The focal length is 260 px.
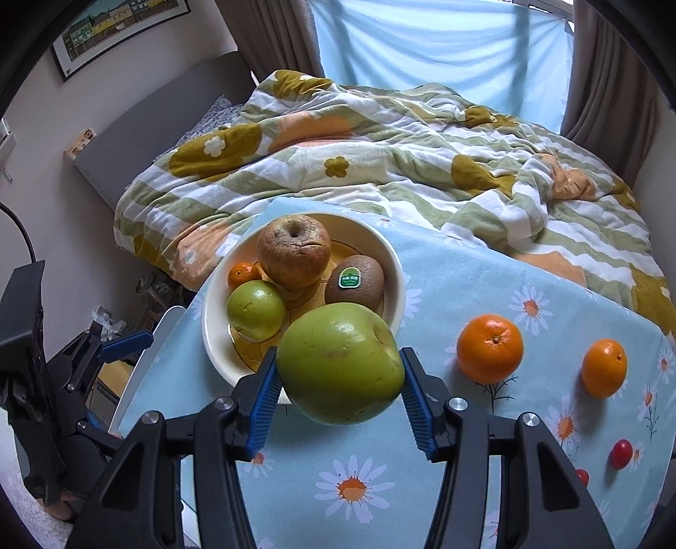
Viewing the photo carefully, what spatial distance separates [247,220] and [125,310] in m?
0.91

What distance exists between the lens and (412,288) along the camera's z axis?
0.823 ft

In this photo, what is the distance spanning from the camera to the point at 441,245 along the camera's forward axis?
0.27 metres

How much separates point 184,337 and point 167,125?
1154 mm

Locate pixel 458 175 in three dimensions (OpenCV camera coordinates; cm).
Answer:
(29.2, -27.5, 53.9)

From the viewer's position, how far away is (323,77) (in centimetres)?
104.7

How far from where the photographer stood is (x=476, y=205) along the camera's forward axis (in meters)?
0.43

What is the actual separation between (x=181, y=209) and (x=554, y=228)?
104.2 centimetres

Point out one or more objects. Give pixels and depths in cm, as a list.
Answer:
- large green apple (340,363): 8.6 cm

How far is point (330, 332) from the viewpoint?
91mm

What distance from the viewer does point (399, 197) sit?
54.8 cm

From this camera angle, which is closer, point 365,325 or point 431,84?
point 365,325

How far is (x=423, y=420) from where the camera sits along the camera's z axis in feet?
0.24

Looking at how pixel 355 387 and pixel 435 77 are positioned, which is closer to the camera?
pixel 355 387

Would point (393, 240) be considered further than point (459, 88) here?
No

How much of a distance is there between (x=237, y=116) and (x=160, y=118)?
0.41m

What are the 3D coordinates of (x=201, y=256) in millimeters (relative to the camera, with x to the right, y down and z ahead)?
(-358, -84, 610)

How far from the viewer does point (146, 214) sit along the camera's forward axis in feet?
2.23
